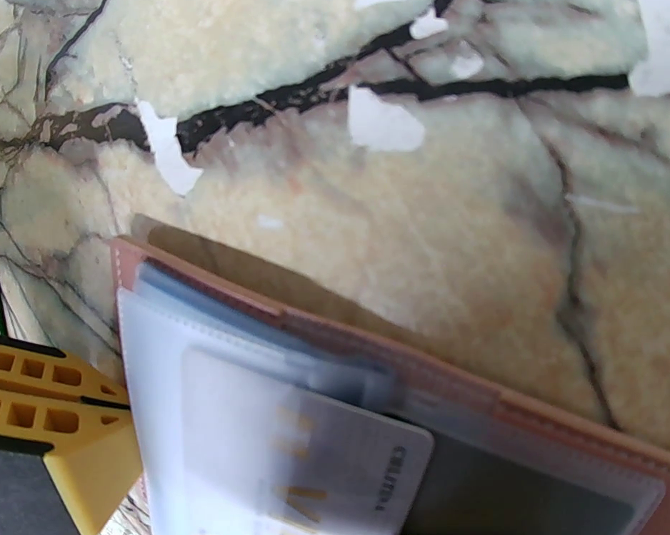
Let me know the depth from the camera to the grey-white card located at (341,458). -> approximately 9.0 centimeters
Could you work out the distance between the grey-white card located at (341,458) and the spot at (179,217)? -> approximately 6.7 centimeters
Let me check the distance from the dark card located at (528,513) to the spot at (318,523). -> approximately 4.7 centimeters
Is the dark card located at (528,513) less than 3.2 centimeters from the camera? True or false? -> false
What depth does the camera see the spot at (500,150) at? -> approximately 7.1 centimeters
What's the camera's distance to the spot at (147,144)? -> approximately 11.4 centimeters
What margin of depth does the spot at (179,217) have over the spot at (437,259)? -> approximately 3.2 centimeters
